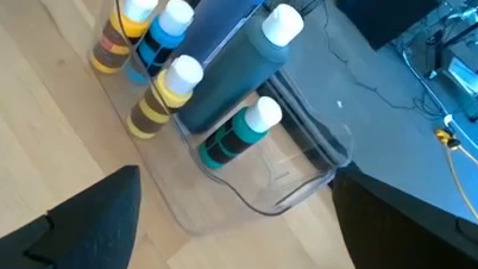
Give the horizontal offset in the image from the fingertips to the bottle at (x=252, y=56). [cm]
2.9 cm right

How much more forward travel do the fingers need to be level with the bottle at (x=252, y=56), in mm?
about 226 mm

